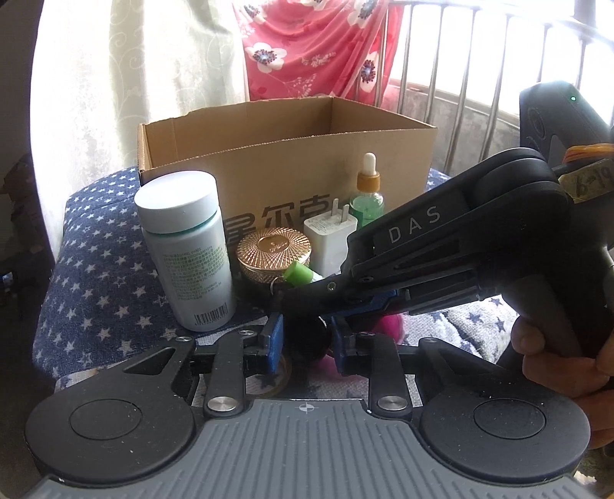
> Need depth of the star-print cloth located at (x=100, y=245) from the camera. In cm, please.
26.2 centimeters
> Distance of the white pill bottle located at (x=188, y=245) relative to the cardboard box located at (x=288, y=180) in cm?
9.6 centimeters
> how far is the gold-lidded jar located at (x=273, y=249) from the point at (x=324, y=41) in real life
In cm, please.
133.1 centimeters
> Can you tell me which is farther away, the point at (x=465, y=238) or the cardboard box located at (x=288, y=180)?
the cardboard box located at (x=288, y=180)
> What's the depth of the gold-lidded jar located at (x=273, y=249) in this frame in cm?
20.2 centimeters
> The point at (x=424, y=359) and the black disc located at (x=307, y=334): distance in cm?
6.8 centimeters
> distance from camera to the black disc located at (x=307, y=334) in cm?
14.3 centimeters
